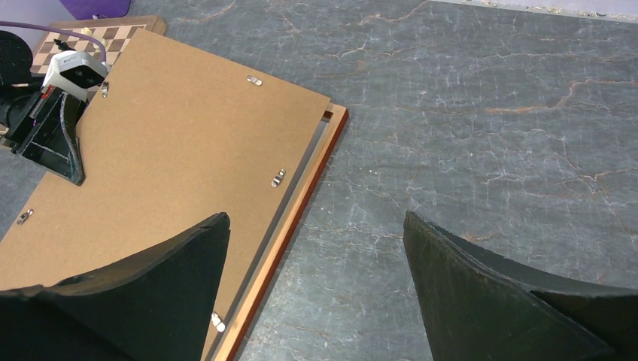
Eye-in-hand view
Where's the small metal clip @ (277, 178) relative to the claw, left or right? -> left
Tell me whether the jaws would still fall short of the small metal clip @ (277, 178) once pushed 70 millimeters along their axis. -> yes
